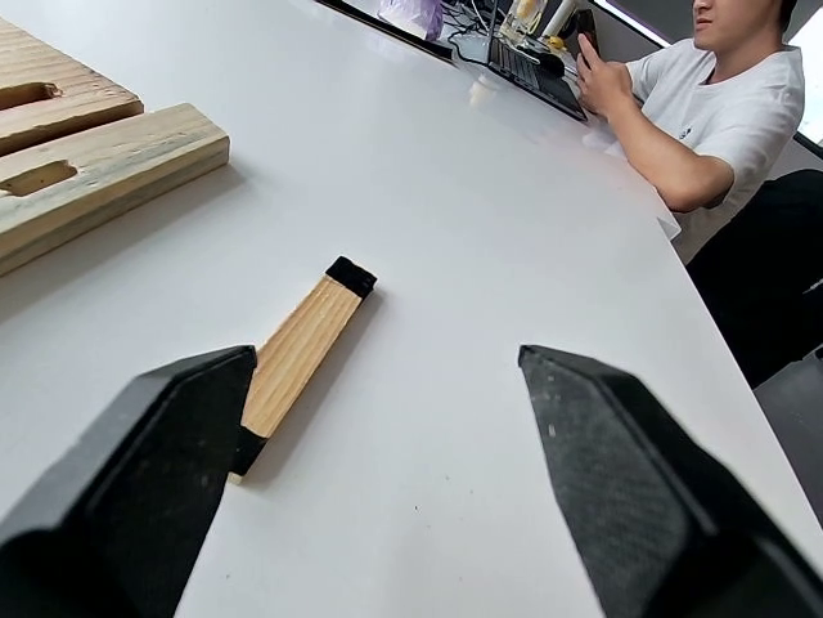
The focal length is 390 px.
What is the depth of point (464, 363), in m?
0.217
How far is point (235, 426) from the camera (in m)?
0.090
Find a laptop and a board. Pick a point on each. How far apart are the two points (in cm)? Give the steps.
Laptop: pixel (512, 65), depth: about 72.3 cm
Board: pixel (72, 183), depth: about 16.6 cm
Difference in the image plane: about 55.1 cm
Depth difference = 72.3 - 16.6 = 55.7 cm
Straight-line distance = sqrt(difference in the image plane^2 + depth difference^2) = sqrt(55.1^2 + 55.7^2) = 78.3 cm
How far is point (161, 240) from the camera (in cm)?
18.8
